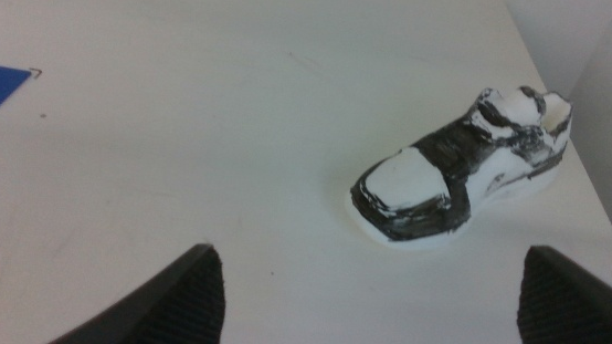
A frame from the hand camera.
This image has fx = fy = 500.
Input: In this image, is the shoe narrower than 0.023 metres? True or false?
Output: false
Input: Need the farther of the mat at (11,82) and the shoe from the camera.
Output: the mat
